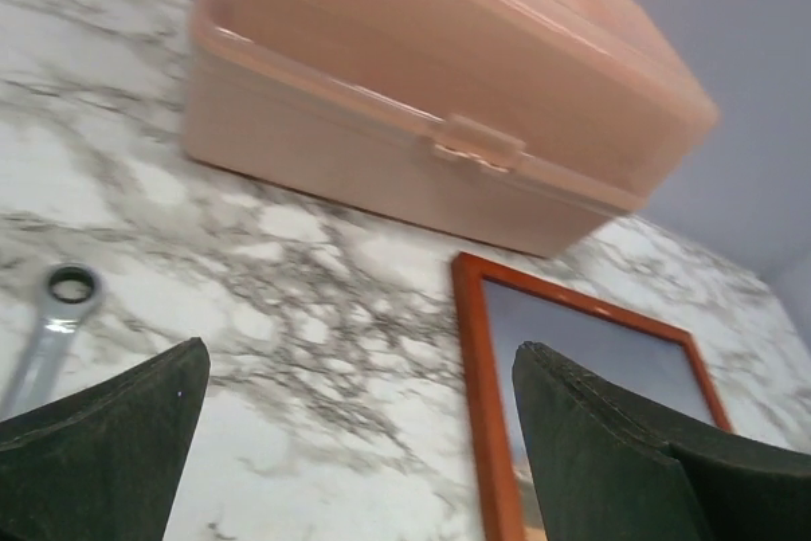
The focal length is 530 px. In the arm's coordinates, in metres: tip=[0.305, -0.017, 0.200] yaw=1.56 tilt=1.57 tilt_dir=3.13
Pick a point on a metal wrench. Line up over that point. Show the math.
Metal wrench: at (63, 312)
Going straight down, the gripper lands at: (207, 526)
Gap right in the image ≈ -0.103 m
Gap up in the image ≈ 0.097 m
Image right, in the arm's axes = (cos(yaw), sin(yaw)) = (cos(1.56), sin(1.56)) = (0.011, 1.000)
Image up, in the arm's axes = (-sin(yaw), cos(yaw)) = (-1.000, 0.011)
Move = gap right × image right + gap up × image up = -0.103 × (0.011, 1.000) + 0.097 × (-1.000, 0.011) = (-0.098, -0.102) m
New position = tip + move = (0.305, -0.017) + (-0.098, -0.102) = (0.207, -0.119) m
Distance to move = √((-0.098)² + (-0.102)²) = 0.141 m
Lined up to begin with (within 0.02 m)? 0.141 ≥ 0.02, so no
